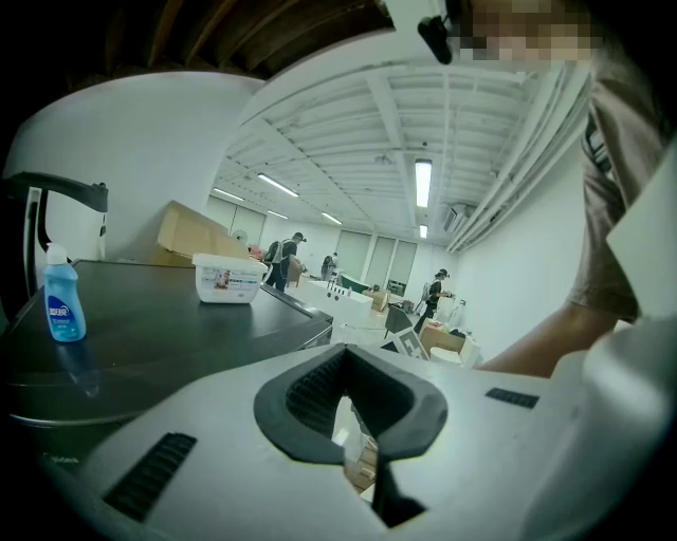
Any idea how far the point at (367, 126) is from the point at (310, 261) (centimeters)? 395.4 cm.
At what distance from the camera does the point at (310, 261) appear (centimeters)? 495.0 cm.
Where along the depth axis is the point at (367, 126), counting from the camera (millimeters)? 1517 mm.
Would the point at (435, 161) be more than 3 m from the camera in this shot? No.
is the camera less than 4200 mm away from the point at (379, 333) Yes.
